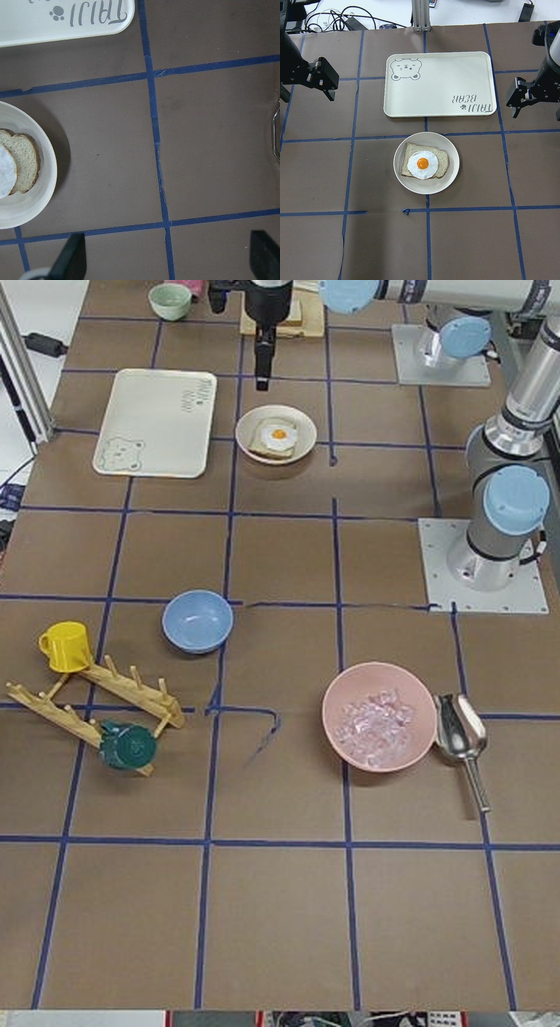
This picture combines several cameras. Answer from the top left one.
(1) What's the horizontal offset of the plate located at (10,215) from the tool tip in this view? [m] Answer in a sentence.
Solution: The side-to-side move that centers the gripper on the plate located at (10,215) is 0.226 metres to the left.
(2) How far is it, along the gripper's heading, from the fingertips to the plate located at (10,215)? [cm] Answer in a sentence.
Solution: The axial distance from the jaws to the plate located at (10,215) is 25.8 centimetres.
